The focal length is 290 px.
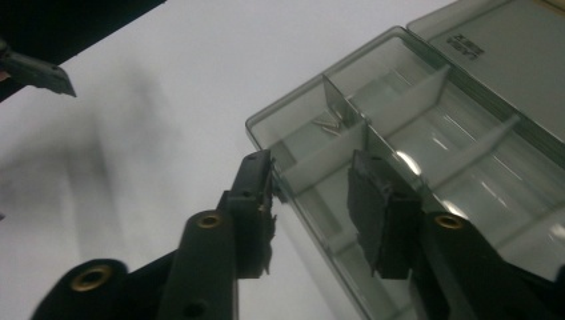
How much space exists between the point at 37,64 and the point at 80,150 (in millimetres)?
111

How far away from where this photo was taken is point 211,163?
242mm

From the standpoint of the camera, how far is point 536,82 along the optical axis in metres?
0.19

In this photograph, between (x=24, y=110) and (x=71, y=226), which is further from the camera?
(x=24, y=110)

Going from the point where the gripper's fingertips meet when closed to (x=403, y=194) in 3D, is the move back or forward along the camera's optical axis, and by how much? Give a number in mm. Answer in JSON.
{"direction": "back", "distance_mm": 43}

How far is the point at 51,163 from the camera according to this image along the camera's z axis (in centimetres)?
29.3

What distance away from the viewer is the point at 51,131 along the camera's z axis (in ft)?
1.03

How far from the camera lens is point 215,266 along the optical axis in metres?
0.06

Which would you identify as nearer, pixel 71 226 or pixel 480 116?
pixel 480 116

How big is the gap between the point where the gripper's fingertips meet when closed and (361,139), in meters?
0.09

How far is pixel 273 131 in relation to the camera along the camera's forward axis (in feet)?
0.71

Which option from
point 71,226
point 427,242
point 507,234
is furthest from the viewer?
point 71,226

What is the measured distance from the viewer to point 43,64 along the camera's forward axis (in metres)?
0.20

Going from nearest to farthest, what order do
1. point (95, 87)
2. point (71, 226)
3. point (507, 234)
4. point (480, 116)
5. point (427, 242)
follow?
1. point (427, 242)
2. point (507, 234)
3. point (480, 116)
4. point (71, 226)
5. point (95, 87)

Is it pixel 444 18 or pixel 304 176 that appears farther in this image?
pixel 444 18

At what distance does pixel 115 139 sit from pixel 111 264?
261mm

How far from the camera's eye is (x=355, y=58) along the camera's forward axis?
0.20m

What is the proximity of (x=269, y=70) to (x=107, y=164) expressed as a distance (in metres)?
0.18

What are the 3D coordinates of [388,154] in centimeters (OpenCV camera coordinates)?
(6.4, -0.3, 17.5)

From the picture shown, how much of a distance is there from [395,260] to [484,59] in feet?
0.65

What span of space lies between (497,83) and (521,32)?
5.2 cm

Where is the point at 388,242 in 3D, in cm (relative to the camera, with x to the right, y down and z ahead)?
(2.6, 2.0, 7.0)

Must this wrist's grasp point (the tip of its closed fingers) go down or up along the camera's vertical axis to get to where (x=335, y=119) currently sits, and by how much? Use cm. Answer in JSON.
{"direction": "up", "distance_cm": 3.8}

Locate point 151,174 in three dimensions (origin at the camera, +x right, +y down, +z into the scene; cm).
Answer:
(-11.5, 1.3, 25.4)

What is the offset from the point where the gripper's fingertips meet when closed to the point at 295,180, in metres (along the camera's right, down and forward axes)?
(0.000, 0.007, 0.074)

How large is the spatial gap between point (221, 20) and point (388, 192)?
1.014 feet

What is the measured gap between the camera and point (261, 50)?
283 millimetres
